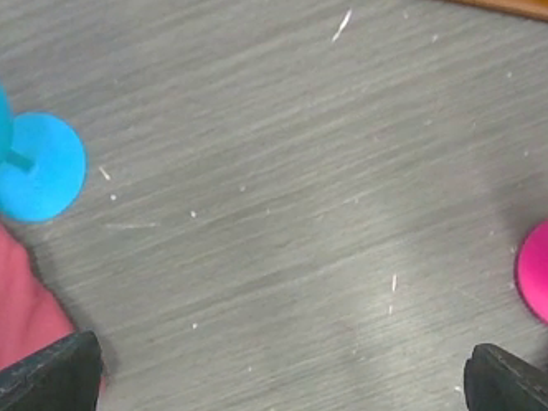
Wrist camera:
Tell me how far into the scene the spot at pixel <377, 187> sits, measured from the camera. Answer in centimeters. Tell me briefly. 42.2cm from the camera.
what is distance of the spot at pixel <368, 342> to the camera
Answer in centimeters. Tell me briefly. 40.5cm, roughly.
Looking at this photo, what's the depth of the spot at pixel <195, 101>? Answer in centimeters. Tell me briefly. I'd estimate 44.4cm.
camera to the spot at pixel <151, 408> distance pls
Answer in centimeters. Tell me briefly. The depth is 41.2cm.
Depth of the spot at pixel <180, 91> from the viewer? Answer in centimeters. Tell me briefly. Estimated at 44.7cm.
How much distance lies between the spot at pixel <151, 408> and the spot at pixel <195, 101>, point to point? Answer in centimeters. Tell me briefly. Looks like 20.5cm.
What's the z-distance of the spot at pixel <420, 380> from the camera? Answer in centimeters. Tell me briefly. Estimated at 39.8cm.
From the spot at pixel <377, 187>, how far is the spot at pixel <368, 342>? Answer in centimeters. Tell me briefly. Straight line: 10.0cm.
